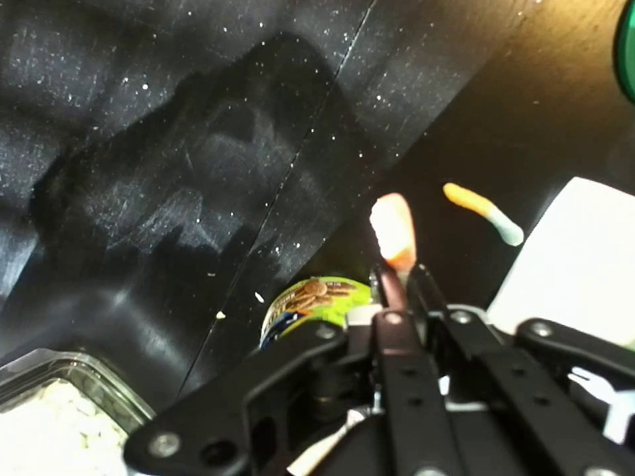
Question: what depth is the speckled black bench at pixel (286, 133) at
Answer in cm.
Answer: 26.1 cm

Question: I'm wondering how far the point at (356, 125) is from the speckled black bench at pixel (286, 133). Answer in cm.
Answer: 3.8 cm

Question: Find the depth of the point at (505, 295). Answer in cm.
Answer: 30.0 cm

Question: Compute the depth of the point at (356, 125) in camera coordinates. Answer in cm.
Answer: 25.9 cm

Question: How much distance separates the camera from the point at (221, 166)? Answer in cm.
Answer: 26.9 cm

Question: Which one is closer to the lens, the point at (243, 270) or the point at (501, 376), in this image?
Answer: the point at (501, 376)

